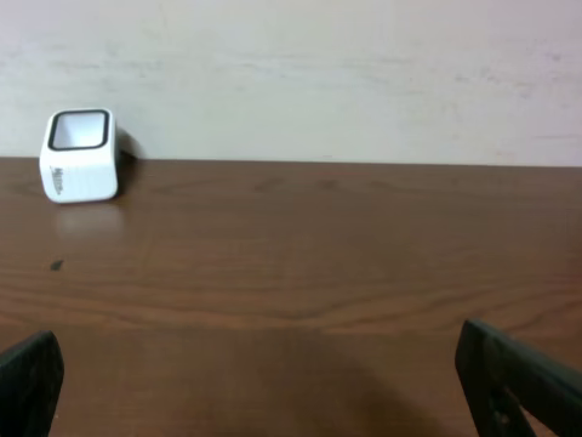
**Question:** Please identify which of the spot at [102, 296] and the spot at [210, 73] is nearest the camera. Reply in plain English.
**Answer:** The spot at [102, 296], by the look of it.

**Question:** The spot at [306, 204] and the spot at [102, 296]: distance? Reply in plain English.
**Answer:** roughly 10.2 inches

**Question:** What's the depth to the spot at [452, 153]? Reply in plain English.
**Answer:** The spot at [452, 153] sits about 23.8 inches away.

